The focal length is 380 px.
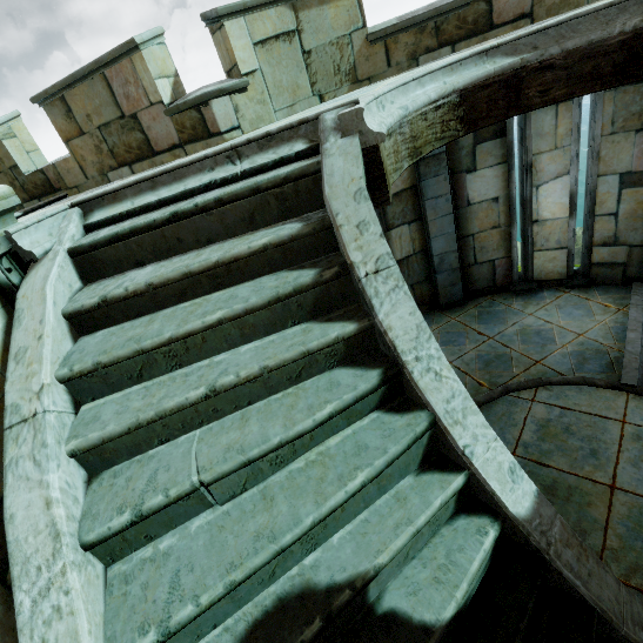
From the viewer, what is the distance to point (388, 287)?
2344 mm

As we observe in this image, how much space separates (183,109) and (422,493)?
5.32 metres

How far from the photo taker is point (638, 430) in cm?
489

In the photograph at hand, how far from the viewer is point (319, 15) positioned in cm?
526

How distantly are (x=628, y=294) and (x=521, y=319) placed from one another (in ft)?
5.83

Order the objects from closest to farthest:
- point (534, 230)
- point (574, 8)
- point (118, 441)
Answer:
point (118, 441), point (574, 8), point (534, 230)

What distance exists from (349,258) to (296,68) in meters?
4.51

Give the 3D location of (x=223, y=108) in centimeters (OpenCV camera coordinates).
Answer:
(-133, -287, 498)

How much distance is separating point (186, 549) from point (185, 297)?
1.54 meters

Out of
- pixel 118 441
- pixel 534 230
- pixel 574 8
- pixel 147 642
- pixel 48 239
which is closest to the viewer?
pixel 147 642

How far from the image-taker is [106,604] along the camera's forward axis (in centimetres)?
187

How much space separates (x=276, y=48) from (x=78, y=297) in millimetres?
4555

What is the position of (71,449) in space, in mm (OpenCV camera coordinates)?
(-1460, 744, 2120)

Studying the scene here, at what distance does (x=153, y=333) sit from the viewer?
2406 mm

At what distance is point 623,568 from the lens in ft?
12.5

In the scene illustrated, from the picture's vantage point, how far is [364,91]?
15.8 feet

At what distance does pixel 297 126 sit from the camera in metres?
2.66

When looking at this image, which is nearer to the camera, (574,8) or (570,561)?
(570,561)

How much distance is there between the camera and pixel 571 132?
6.13 meters

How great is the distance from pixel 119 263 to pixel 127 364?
904mm

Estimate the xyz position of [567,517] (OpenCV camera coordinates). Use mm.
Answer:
(2681, 2152, 4305)

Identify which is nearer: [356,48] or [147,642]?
[147,642]

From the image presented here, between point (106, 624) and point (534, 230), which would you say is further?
point (534, 230)
